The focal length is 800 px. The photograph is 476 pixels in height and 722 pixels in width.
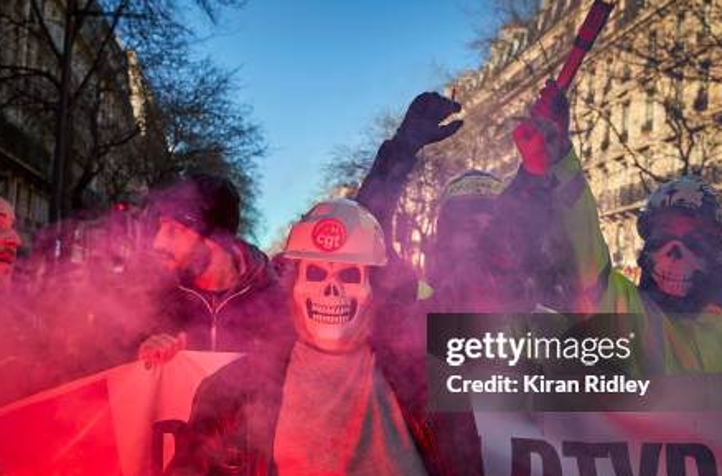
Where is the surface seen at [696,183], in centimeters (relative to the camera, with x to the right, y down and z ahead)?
(132, -21, 319)

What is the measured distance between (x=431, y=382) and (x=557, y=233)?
77cm

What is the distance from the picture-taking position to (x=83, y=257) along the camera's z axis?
5.89 metres

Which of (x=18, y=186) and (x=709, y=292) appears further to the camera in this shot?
(x=18, y=186)

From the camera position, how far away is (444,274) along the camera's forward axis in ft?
9.22

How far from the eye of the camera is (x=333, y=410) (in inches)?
78.7

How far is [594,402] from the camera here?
8.07 feet

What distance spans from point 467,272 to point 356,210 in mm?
774

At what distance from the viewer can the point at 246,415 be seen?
1.97 meters

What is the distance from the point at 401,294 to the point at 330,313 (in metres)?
0.54

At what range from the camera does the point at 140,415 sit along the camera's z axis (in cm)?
219

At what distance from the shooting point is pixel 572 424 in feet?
8.06

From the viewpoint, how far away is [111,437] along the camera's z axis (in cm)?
215

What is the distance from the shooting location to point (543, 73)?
13896 mm

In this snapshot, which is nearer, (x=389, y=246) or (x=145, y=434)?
(x=145, y=434)

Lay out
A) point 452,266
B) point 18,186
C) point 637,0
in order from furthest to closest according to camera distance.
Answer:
point 18,186, point 637,0, point 452,266

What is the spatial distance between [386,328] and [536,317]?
0.58m

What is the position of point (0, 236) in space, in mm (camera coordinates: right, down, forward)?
(-1147, -5, 2503)

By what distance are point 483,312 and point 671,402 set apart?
0.64 meters

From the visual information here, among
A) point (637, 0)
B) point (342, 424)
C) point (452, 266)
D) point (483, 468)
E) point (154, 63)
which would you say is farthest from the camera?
point (637, 0)

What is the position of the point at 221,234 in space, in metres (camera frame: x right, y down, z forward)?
(-0.54, -0.01, 3.09)

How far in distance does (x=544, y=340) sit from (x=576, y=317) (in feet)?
0.50

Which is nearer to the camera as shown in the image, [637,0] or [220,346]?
[220,346]
